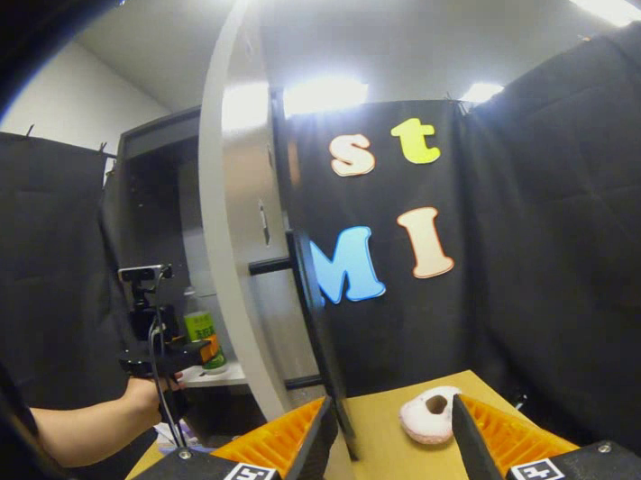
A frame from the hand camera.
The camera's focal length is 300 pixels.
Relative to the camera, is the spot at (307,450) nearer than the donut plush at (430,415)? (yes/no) yes
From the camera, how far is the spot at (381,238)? 1.096 m
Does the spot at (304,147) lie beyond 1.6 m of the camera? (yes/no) no
